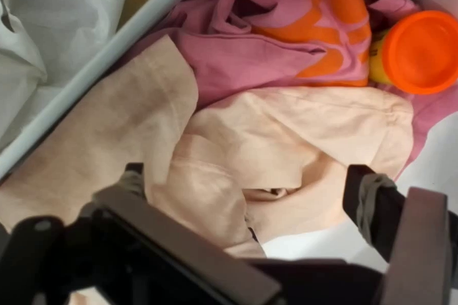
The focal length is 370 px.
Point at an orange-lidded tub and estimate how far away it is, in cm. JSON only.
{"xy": [426, 51], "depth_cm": 23.5}
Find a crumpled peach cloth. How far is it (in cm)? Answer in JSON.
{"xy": [255, 137], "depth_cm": 25.0}
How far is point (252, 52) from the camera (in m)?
0.239
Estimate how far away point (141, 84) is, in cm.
21.5
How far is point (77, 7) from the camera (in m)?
0.219
